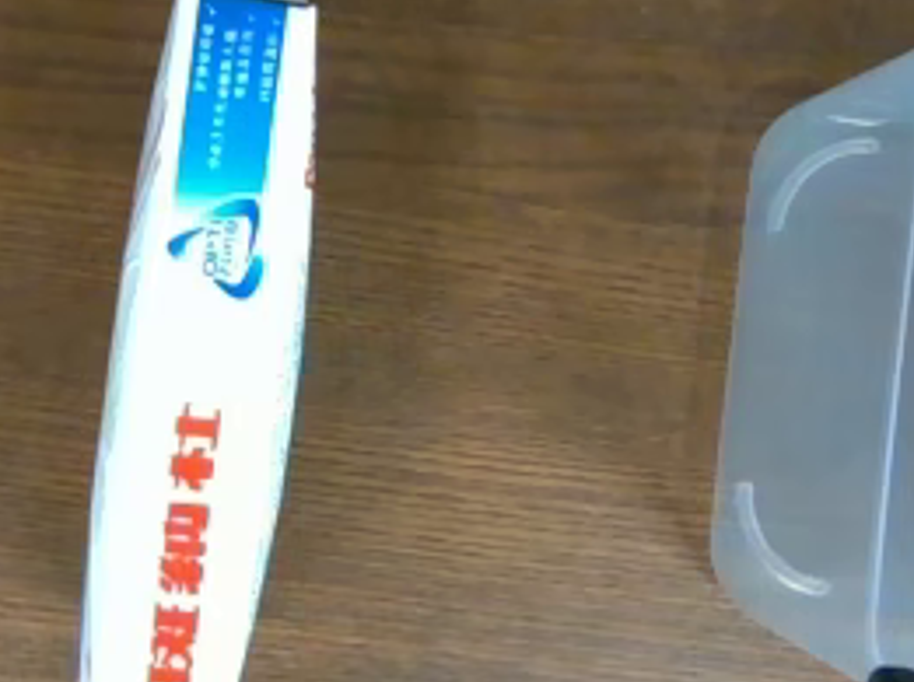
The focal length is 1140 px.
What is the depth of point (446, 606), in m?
0.241
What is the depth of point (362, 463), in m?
0.239
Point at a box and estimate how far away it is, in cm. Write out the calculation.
Pixel: (208, 334)
Opposite edges: (114, 349), (295, 371)
Size in the image = sqrt((295 - 114)**2 + (371 - 349)**2) = 182 px
Actual size ~ 3.0 cm
Distance = focal length * actual size / size in the image = 1140 * 3.0 / 182 = 18.8 cm
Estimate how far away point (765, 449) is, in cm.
24.8
